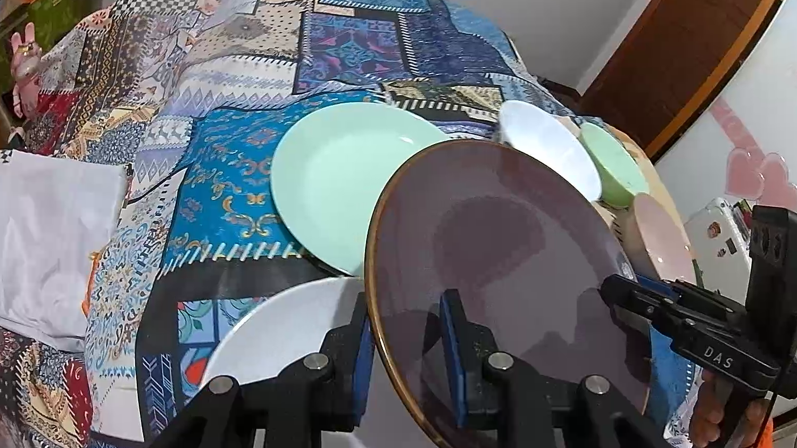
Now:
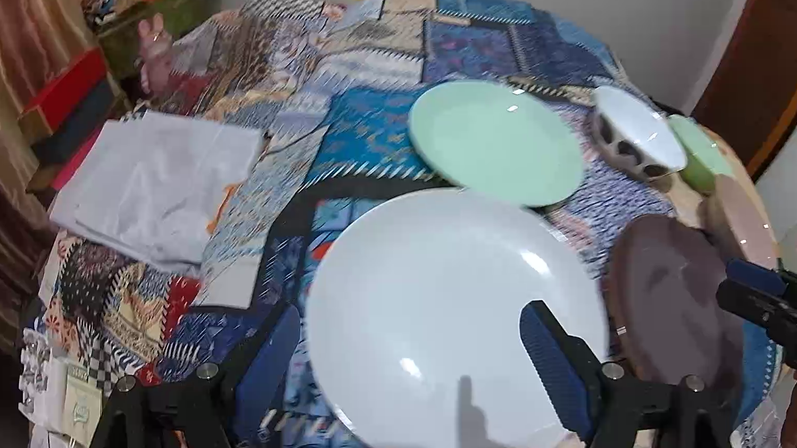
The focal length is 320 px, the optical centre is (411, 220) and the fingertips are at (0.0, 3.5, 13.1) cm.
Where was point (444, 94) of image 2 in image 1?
[315, 128]
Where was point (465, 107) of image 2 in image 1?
[339, 143]
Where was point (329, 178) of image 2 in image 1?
[186, 265]
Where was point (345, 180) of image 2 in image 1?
[203, 268]
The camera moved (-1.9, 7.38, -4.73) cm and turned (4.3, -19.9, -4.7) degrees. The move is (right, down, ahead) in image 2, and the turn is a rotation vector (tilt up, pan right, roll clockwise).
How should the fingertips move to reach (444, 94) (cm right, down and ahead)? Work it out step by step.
In image 1: (315, 128)
Lens distortion: small
With the camera's turn undone = (315, 128) rotated by (-4.3, 19.9, 4.7) degrees = (436, 154)
Shift in y = 154 - 94 = 60 px
Pixels from centre = 154 - 220 = -66 px
Depth = (focal length × move down - pixels from centre × move ahead) / shift = (320 × 7.38 - (-66) × (-4.73)) / 60 = (2361.6 - 312.18) / 60 = 2049.42 / 60 = 34.2 cm
Right of the camera ≈ 3.8 cm
Down from the camera ≈ -14.3 cm
From the fingertips = (right, down, depth) - fingertips = (3.8, -14.3, 34.2) - (0.0, 3.5, 13.1) = (3.8, -17.8, 21.1) cm
Between the fingers? no
